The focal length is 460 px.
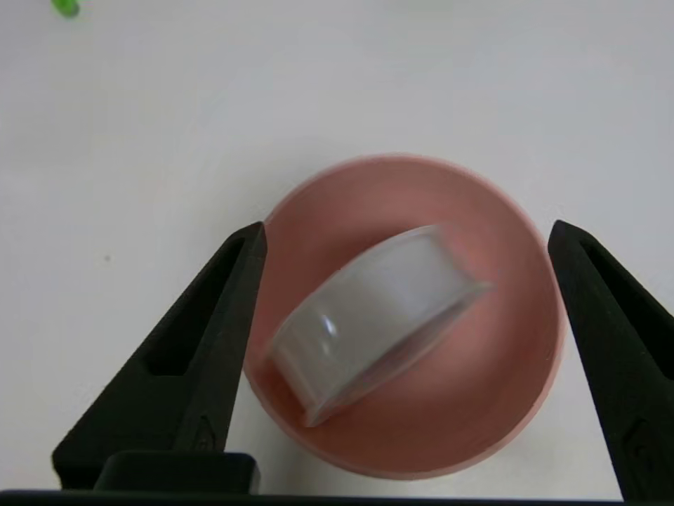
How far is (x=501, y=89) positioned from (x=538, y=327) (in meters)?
0.200

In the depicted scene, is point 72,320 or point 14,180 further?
point 14,180

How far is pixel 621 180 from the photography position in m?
0.305

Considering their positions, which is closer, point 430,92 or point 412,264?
point 412,264

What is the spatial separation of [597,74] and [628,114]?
0.040 metres

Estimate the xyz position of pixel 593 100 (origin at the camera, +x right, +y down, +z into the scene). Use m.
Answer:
(0.194, -0.115, 0.330)

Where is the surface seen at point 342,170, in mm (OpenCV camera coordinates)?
(3, -42, 233)

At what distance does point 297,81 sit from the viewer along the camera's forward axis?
34.8 cm

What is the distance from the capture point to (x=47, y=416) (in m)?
0.272

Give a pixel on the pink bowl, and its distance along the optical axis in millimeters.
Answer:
(510, 365), 232 millimeters

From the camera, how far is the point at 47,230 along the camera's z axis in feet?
1.032

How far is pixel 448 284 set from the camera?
189 millimetres

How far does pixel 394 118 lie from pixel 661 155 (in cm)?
19.4

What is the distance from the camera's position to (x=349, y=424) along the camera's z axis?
229mm

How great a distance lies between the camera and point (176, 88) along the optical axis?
351 mm

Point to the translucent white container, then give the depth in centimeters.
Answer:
[370, 316], 18.3 centimeters

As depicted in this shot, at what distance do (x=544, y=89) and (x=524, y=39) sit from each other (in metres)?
0.051

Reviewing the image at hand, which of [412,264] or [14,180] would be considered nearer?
[412,264]

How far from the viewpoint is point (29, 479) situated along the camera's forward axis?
261 millimetres
